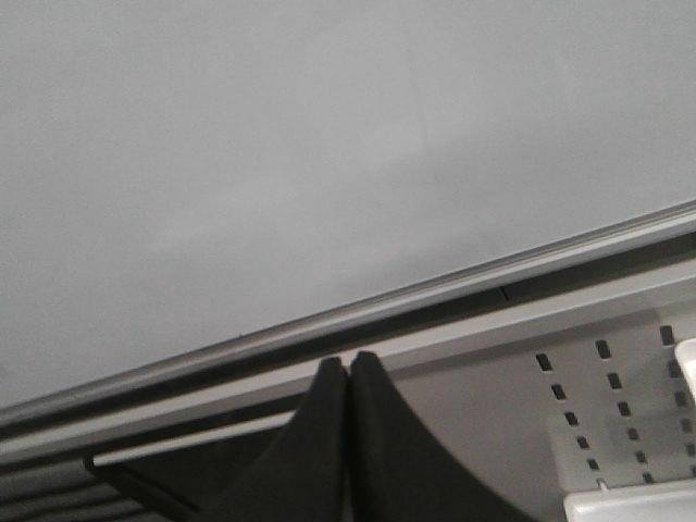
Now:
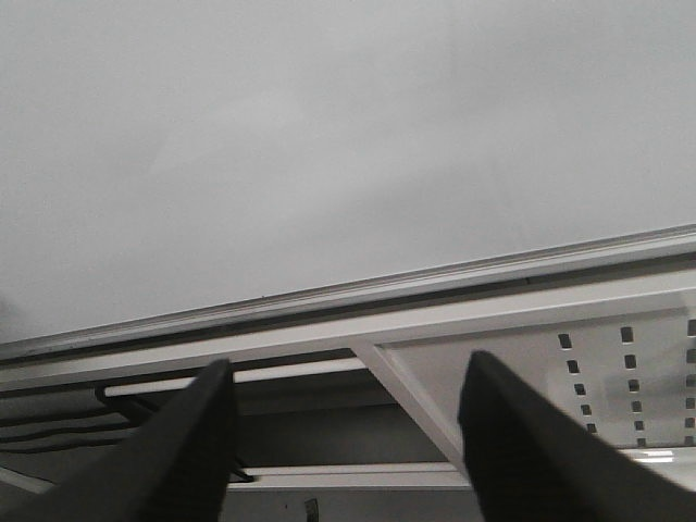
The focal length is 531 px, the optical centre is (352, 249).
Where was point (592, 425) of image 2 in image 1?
[592, 461]
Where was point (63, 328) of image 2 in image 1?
[48, 388]
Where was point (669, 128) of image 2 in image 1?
[590, 127]
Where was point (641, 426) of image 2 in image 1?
[643, 458]
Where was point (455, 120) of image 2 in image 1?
[394, 134]
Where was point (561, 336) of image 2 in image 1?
[539, 357]
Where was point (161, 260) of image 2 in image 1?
[138, 302]
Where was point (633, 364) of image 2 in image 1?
[618, 384]
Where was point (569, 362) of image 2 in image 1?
[553, 387]
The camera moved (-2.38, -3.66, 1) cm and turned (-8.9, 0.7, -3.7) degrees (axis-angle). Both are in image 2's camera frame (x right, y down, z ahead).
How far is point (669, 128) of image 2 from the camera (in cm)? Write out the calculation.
Match in image 1: (590, 127)
Lens distortion: small
Corrected for the turn = (590, 127) rotated by (8.9, -0.7, 3.7) degrees = (604, 54)
Disparity in y = 54 − 128 = -74 px
Pixels from centre = 54 − 249 = -195 px
Depth = (focal length × move down − pixels from centre × move ahead) ÷ disparity = (531 × (-3.66) − (-195) × 1) ÷ (-74) = (-1943.46 − (-195)) ÷ (-74) = -1748.46 ÷ (-74) = 23.6 cm
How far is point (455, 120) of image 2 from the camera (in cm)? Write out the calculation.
Match in image 1: (394, 134)
Lens distortion: small
Corrected for the turn = (394, 134) rotated by (8.9, -0.7, 3.7) degrees = (400, 47)
Disparity in y = 47 − 120 = -73 px
Pixels from centre = 47 − 249 = -202 px
Depth = (focal length × move down − pixels from centre × move ahead) ÷ disparity = (531 × (-3.66) − (-202) × 1) ÷ (-73) = (-1943.46 − (-202)) ÷ (-73) = -1741.46 ÷ (-73) = 23.9 cm
